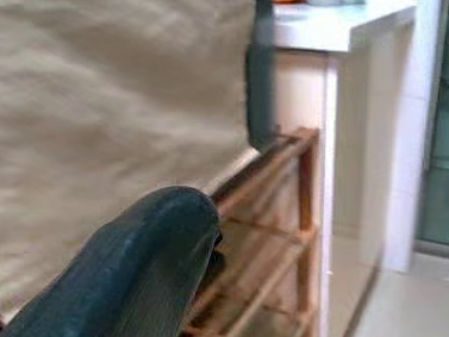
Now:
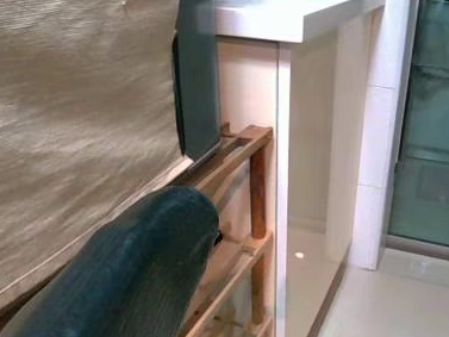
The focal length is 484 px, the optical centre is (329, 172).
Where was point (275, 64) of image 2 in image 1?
[323, 72]
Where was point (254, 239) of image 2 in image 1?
[301, 232]
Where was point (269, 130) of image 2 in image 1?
[317, 131]
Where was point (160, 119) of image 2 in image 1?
[235, 114]
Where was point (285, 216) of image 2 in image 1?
[330, 211]
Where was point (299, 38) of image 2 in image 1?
[346, 48]
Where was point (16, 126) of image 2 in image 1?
[144, 112]
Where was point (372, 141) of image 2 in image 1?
[404, 148]
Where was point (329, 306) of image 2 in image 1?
[364, 306]
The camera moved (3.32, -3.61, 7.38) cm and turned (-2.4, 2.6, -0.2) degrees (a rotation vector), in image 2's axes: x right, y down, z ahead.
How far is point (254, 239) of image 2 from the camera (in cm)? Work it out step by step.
Match in image 1: (301, 232)
Lens distortion: small
With the camera's turn undone = (301, 232) rotated by (2.4, -2.6, 0.2) degrees = (279, 212)
Disparity in y = 212 - 239 = -27 px
Pixels from centre = 212 - 172 = 40 px
Depth = (focal length · move down - pixels from centre · move ahead) / disparity = (484 · (-3.61) - 40 · 7.38) / (-27) = (-1747.24 - 295.2) / (-27) = -2042.44 / (-27) = 75.6 cm
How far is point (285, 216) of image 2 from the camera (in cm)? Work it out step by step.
Match in image 1: (330, 211)
Lens distortion: small
With the camera's turn undone = (330, 211) rotated by (2.4, -2.6, 0.2) degrees = (308, 191)
Disparity in y = 191 - 216 = -25 px
Pixels from centre = 191 - 172 = 19 px
Depth = (focal length · move down - pixels from centre · move ahead) / disparity = (484 · (-3.61) - 19 · 7.38) / (-25) = (-1747.24 - 140.22) / (-25) = -1887.46 / (-25) = 75.5 cm
